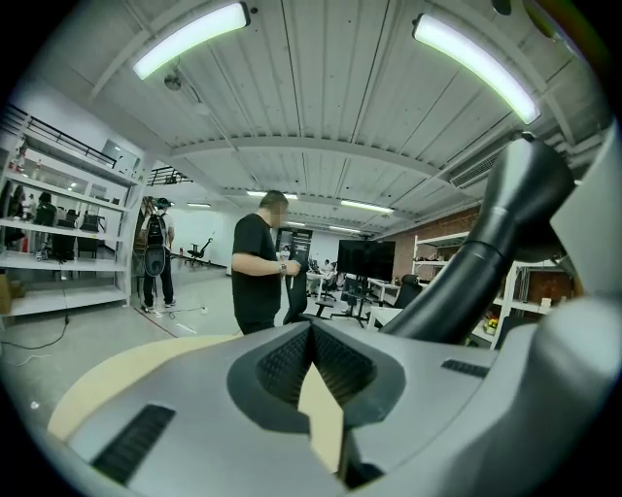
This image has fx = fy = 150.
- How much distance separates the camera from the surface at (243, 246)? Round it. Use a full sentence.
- The surface at (243, 246) has a depth from the camera of 0.7 metres.
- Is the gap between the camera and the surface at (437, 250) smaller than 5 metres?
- yes
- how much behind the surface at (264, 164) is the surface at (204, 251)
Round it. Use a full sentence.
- The difference in camera distance, the surface at (204, 251) minus the surface at (264, 164), is 1.8 metres.
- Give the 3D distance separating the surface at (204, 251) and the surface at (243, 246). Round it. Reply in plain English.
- Straight-line distance, the surface at (204, 251) to the surface at (243, 246): 5.2 metres.
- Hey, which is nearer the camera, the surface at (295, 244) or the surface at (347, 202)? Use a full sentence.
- Between the surface at (295, 244) and the surface at (347, 202), the one more in the foreground is the surface at (347, 202).
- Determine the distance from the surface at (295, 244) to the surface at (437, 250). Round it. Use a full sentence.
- The vector from the surface at (295, 244) to the surface at (437, 250) has a length of 4.2 metres.
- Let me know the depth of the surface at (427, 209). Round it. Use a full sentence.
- The surface at (427, 209) appears at a camera distance of 3.4 metres.
